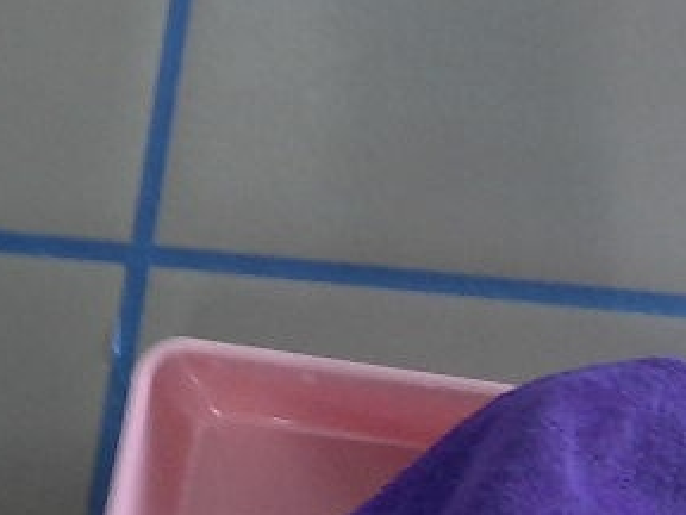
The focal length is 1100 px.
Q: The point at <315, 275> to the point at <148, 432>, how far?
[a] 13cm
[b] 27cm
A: a
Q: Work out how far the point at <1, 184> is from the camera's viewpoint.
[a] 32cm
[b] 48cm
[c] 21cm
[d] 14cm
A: b
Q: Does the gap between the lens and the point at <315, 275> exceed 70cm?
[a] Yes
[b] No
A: b
